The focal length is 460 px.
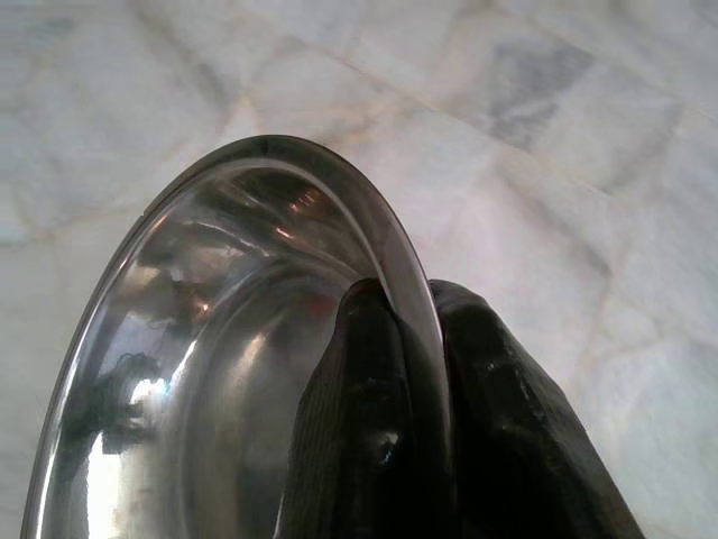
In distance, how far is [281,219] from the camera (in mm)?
142

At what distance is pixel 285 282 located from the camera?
0.520ft

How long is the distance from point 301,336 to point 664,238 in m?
0.835

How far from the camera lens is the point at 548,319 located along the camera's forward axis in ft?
2.332

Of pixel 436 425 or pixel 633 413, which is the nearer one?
pixel 436 425

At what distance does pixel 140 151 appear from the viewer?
2.538 ft

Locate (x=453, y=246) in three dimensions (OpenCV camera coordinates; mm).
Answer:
(155, -28, 734)

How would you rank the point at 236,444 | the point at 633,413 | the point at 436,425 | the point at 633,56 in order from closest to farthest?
the point at 436,425 < the point at 236,444 < the point at 633,413 < the point at 633,56

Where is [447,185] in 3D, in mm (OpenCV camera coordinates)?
(150, -131, 761)

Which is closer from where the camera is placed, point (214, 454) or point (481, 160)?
point (214, 454)

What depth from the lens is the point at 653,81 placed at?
32.95 inches

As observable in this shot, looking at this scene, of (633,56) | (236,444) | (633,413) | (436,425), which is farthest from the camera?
(633,56)

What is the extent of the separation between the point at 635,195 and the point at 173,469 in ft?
2.814

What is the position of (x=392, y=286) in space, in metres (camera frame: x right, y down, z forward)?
(0.006, 0.004, 0.076)

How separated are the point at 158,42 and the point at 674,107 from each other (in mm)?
951

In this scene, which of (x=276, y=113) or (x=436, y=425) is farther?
(x=276, y=113)

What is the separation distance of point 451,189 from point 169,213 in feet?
2.131

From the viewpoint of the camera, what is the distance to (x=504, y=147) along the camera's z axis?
786 millimetres

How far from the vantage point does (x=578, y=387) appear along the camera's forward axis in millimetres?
684

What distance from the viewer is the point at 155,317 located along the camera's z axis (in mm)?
177

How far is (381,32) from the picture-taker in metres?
0.821

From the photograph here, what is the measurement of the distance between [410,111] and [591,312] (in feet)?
1.482

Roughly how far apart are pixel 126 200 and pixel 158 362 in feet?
2.213
